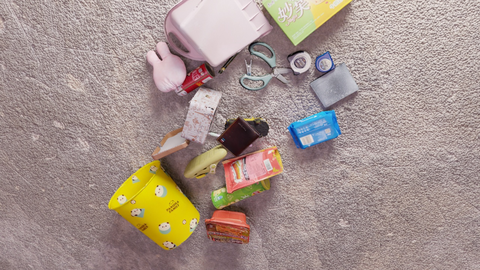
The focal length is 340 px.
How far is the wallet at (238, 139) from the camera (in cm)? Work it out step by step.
Edge pixels: (226, 149), (250, 125)
Physical size across the line of sight ≈ 11.5 cm
Apparent size = sqrt((250 - 226)^2 + (149 - 125)^2) = 34 px
Distance = focal length * physical size / apparent size = 340 * 11.5 / 34 = 115.0 cm
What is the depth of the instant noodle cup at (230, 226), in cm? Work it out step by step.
Edge pixels: (205, 226), (249, 226)
Physical size across the line of sight ≈ 16.5 cm
Apparent size = 249 - 205 = 44 px
Distance = focal length * physical size / apparent size = 340 * 16.5 / 44 = 127.5 cm
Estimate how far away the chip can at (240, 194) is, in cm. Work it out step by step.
Edge pixels: (211, 201), (270, 182)
Physical size across the line of sight ≈ 22.2 cm
Apparent size = sqrt((270 - 211)^2 + (201 - 182)^2) = 62 px
Distance = focal length * physical size / apparent size = 340 * 22.2 / 62 = 121.7 cm
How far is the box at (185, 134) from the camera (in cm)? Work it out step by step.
Edge pixels: (209, 88), (157, 159)
Physical size across the line of sight ≈ 28.3 cm
Apparent size = sqrt((209 - 157)^2 + (159 - 88)^2) = 88 px
Distance = focal length * physical size / apparent size = 340 * 28.3 / 88 = 109.3 cm
